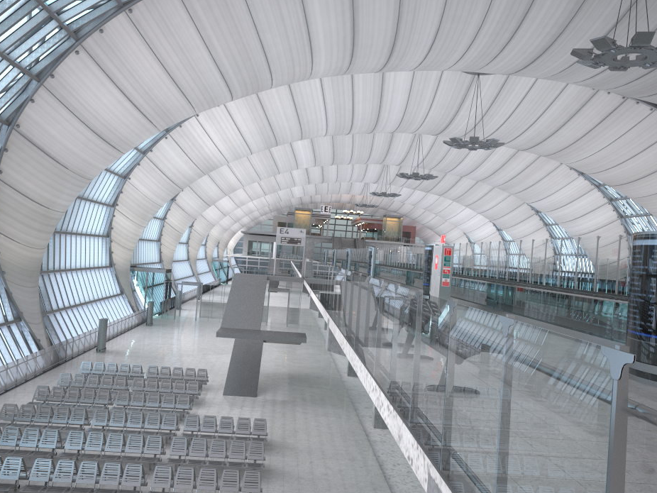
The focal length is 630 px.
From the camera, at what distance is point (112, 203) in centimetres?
4457

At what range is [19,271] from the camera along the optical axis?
1157 inches

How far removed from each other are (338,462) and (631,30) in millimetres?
23122

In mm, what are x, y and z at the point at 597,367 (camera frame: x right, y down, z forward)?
(882, 395, 2075)

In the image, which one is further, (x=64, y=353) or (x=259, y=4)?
(x=64, y=353)

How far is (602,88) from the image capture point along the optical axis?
35.9 metres

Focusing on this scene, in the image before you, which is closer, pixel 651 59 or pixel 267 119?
pixel 651 59

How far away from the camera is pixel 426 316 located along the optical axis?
4539mm

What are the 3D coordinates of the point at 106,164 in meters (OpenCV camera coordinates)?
(-11.10, -4.11, 31.24)

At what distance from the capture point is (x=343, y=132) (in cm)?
5056

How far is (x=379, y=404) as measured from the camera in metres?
6.38

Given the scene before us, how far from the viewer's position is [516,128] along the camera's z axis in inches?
1892

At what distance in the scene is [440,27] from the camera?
2862 centimetres

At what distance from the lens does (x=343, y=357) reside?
39.9 metres

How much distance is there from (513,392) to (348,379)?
30.6 meters

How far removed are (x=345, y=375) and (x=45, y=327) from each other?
614 inches

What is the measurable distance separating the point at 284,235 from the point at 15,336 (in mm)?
13772

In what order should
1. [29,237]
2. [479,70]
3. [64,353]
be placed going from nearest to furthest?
[29,237]
[64,353]
[479,70]

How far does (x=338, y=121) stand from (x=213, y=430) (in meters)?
32.0

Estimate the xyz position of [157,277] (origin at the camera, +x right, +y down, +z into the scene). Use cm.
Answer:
(-1427, 254, 5224)

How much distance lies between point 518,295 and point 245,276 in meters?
18.5

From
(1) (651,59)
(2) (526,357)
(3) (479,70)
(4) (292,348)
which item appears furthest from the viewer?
(4) (292,348)

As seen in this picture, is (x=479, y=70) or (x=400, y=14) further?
(x=479, y=70)
